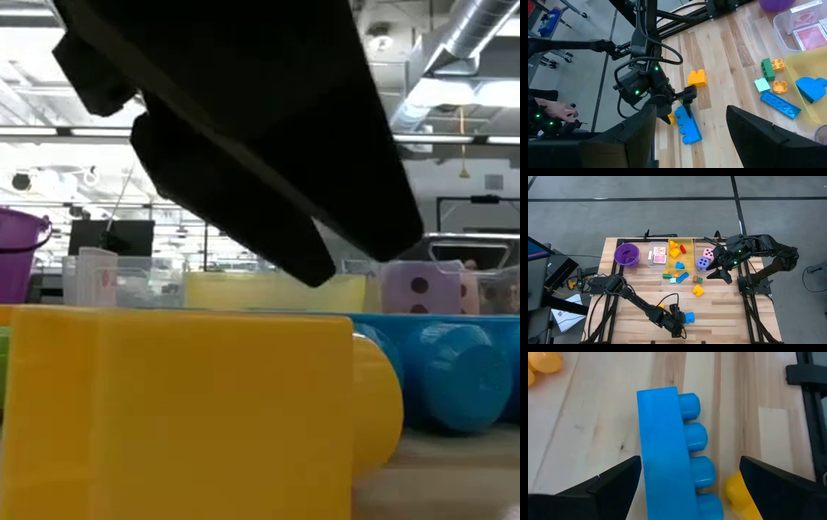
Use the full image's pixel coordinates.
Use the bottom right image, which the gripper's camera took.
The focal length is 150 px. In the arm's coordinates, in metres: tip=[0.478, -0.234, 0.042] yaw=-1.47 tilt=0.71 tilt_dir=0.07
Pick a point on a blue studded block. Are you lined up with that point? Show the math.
Blue studded block: at (673, 454)
Spot straight below the gripper: (690, 467)
Offset right in the picture ≈ -0.014 m
Offset up in the picture ≈ 0.009 m
Picture right, in the arm's axes = (cos(yaw), sin(yaw)) = (cos(-1.47), sin(-1.47)) = (0.101, -0.995)
Picture up, in the arm's axes = (-sin(yaw), cos(yaw)) = (0.995, 0.101)
Move = offset right × picture right + offset up × picture up = -0.014 × (0.101, -0.995) + 0.009 × (0.995, 0.101) = (0.008, 0.015) m
New position = tip + move = (0.478, -0.234) + (0.008, 0.015) = (0.486, -0.219) m
Length of the move = √(0.008² + 0.015²) = 0.017 m
Lined up (within 0.02 m)? 0.017 < 0.02, so yes
